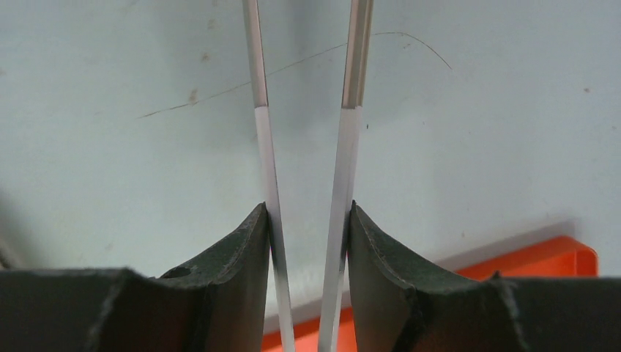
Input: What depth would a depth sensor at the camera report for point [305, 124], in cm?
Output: 17.4
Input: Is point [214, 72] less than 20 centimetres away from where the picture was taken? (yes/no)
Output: Yes
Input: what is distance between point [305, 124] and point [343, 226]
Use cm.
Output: 6.5
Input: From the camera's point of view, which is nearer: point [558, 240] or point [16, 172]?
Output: point [16, 172]
